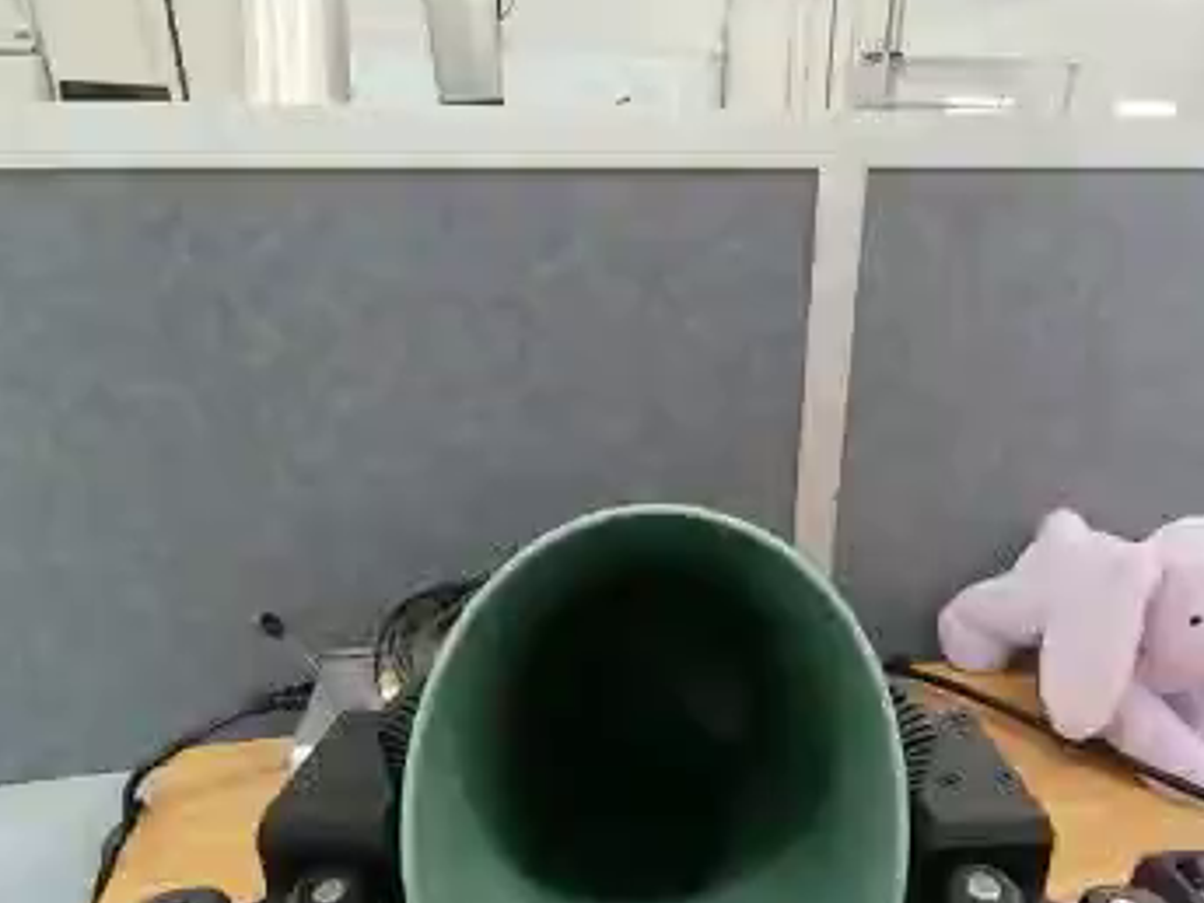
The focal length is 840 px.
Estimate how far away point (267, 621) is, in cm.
69.7
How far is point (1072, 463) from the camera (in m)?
0.841
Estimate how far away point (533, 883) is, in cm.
14.9
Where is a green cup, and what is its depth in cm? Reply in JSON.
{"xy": [656, 817], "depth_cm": 19.0}
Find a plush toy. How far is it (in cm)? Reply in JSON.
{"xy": [1163, 628], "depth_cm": 63.1}
